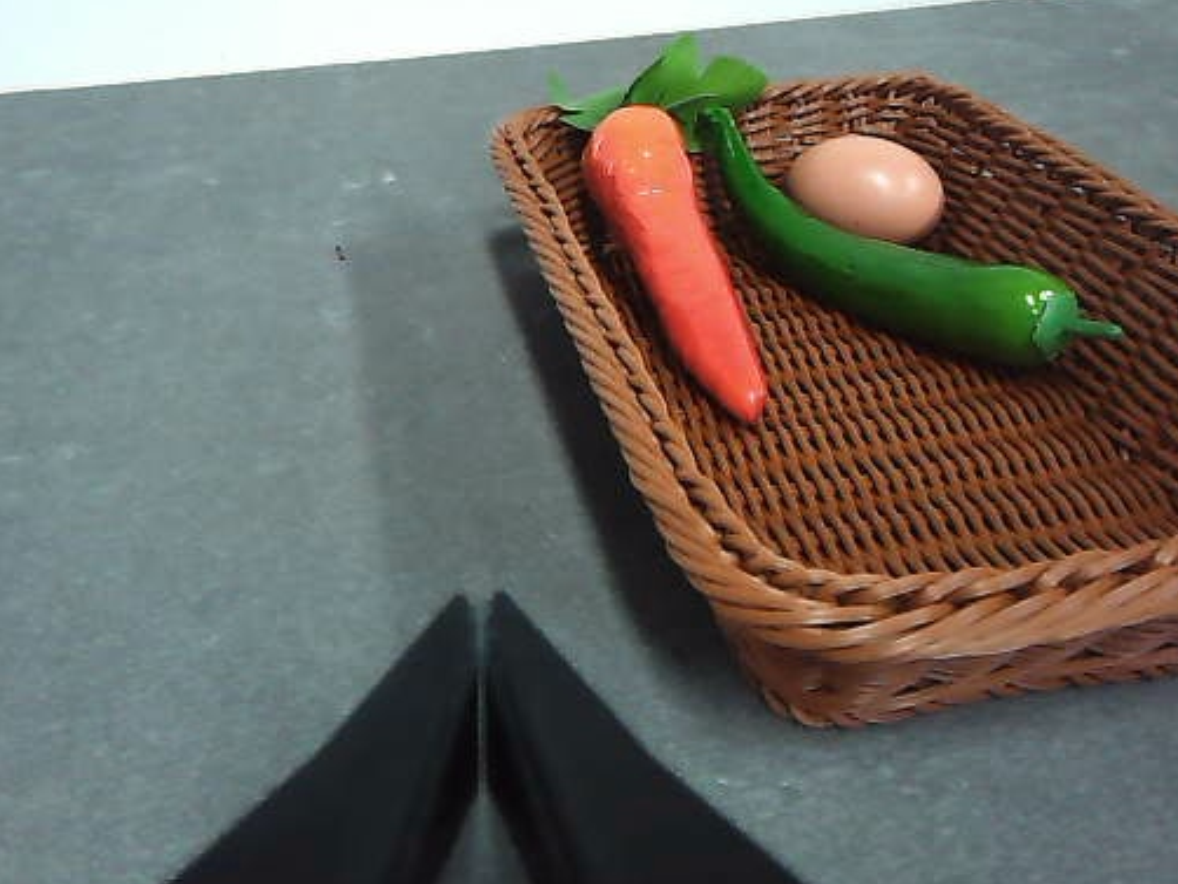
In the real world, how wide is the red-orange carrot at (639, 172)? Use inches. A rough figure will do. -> 1 in.
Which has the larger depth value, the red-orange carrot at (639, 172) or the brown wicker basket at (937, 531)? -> The red-orange carrot.
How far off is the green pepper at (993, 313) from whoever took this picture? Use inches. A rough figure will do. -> 13 in.
